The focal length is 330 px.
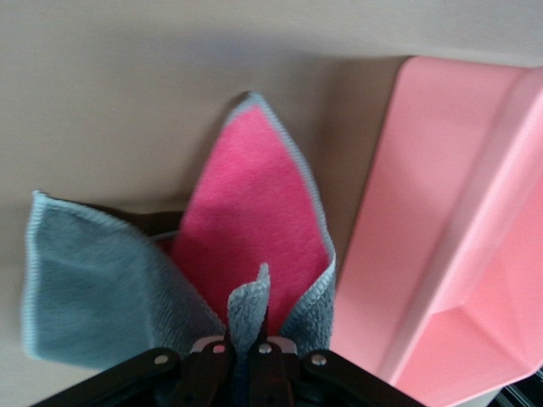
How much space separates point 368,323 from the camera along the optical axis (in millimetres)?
268

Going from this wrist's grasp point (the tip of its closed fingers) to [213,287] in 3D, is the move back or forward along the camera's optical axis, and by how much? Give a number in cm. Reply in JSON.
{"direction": "forward", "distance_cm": 3.0}

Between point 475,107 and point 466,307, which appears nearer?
point 475,107

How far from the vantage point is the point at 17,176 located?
0.574 ft

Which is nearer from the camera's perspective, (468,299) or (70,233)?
(70,233)

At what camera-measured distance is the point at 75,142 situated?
0.578 feet

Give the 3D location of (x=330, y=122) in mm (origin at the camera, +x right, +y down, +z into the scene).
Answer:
(39, -57, 226)

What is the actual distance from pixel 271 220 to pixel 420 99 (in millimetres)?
119

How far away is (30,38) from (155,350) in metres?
0.148

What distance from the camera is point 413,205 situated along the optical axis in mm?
212

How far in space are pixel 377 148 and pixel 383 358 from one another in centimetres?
16.1

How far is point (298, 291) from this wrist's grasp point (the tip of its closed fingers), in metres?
0.037

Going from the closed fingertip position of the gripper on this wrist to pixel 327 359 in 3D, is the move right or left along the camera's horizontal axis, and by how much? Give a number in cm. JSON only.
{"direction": "right", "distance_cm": 2.9}

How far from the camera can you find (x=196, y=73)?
0.180 meters

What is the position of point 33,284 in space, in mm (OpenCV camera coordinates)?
(-135, 45, 183)

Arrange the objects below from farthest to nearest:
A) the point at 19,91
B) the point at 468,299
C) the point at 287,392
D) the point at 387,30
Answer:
1. the point at 468,299
2. the point at 387,30
3. the point at 19,91
4. the point at 287,392

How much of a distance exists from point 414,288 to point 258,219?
0.114 meters

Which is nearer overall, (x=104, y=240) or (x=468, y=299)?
(x=104, y=240)

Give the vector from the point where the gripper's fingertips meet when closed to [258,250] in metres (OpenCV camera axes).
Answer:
(0.002, -0.033, 0.032)

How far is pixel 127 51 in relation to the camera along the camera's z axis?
16.3 centimetres

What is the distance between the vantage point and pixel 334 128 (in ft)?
0.751

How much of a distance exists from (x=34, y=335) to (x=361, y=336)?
23.6 cm

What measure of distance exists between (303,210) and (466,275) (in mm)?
307

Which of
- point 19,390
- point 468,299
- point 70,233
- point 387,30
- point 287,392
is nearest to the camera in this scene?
point 287,392

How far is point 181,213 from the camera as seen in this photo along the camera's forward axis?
220mm

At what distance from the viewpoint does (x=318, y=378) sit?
4.02 inches

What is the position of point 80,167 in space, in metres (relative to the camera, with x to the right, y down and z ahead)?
(-0.109, -0.021, 0.184)
